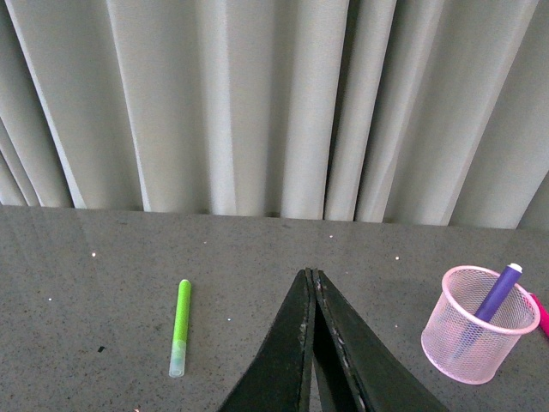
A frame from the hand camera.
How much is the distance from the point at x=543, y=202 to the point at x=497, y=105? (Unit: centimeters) 22.1cm.
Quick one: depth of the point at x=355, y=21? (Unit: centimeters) 47.2cm.
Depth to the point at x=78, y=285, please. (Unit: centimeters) 46.5cm.
